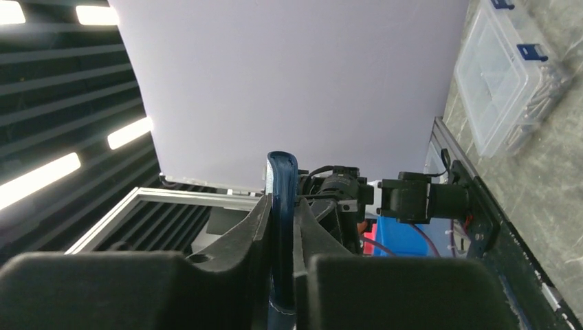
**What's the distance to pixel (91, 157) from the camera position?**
The range from the camera to pixel (91, 157) is 2.806 meters.

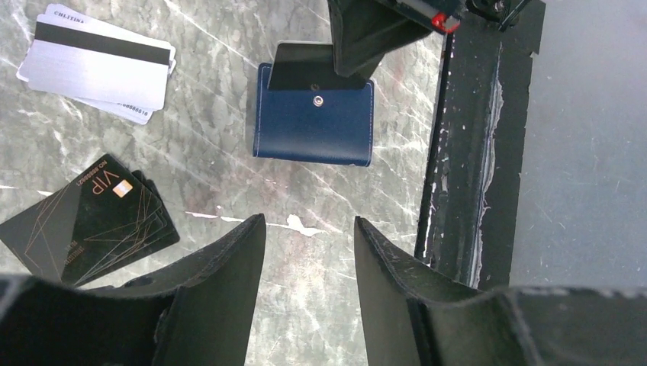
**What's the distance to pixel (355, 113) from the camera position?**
The range from the camera to pixel (355, 113) is 0.291 meters.

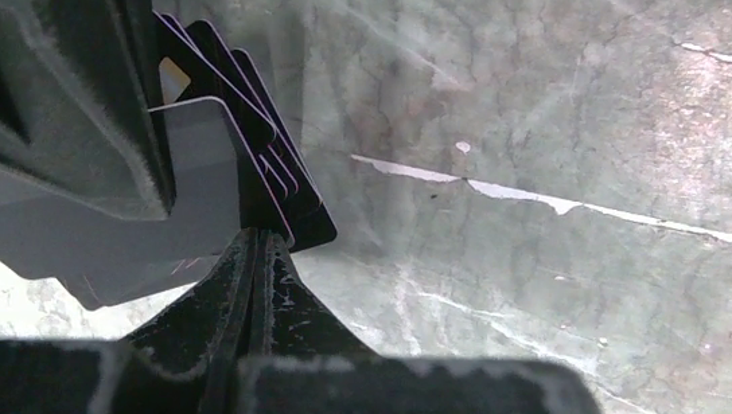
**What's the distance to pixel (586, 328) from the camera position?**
The range from the camera to pixel (586, 328) is 0.149 meters.

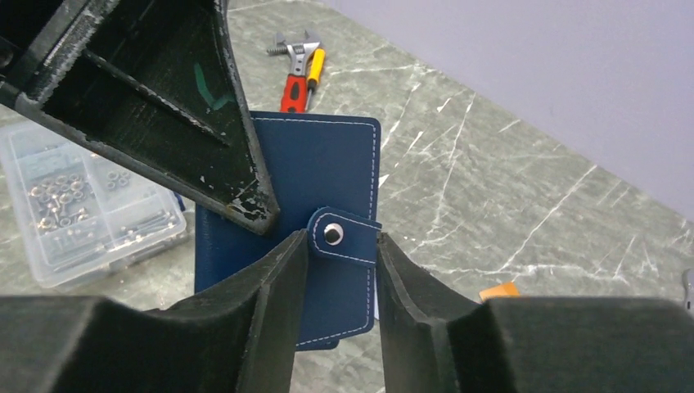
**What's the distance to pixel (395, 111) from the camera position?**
The range from the camera to pixel (395, 111) is 0.584 meters.

